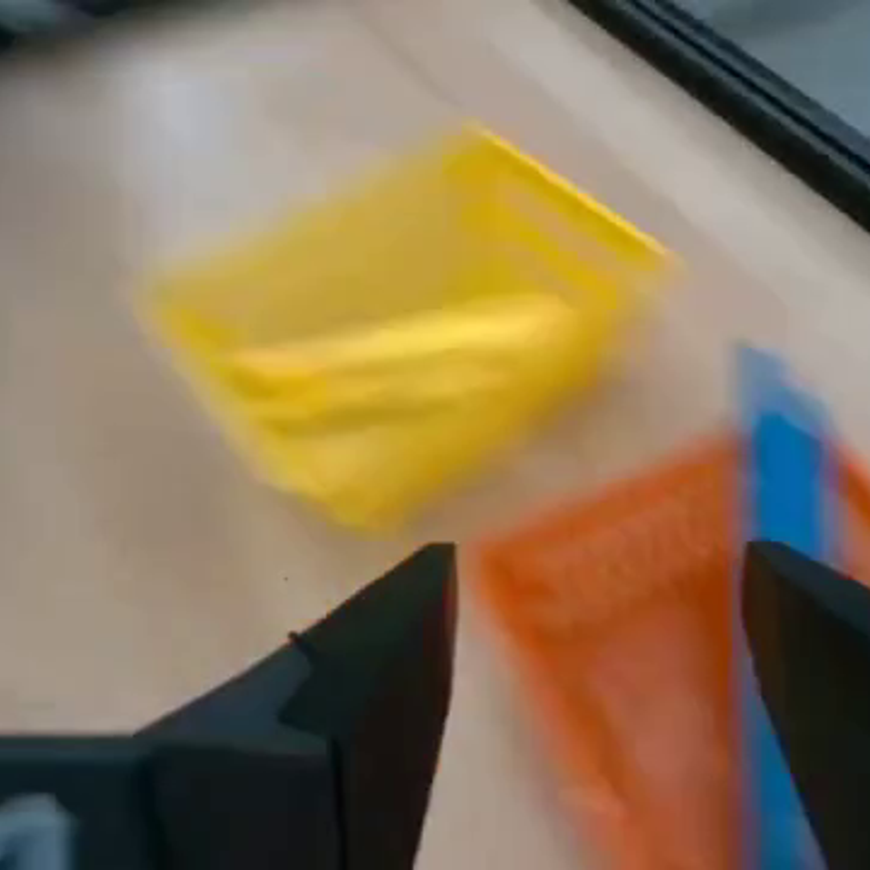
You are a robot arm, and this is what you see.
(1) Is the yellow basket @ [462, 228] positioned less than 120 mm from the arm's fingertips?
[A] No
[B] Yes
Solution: A
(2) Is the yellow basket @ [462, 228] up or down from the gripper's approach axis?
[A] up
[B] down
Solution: A
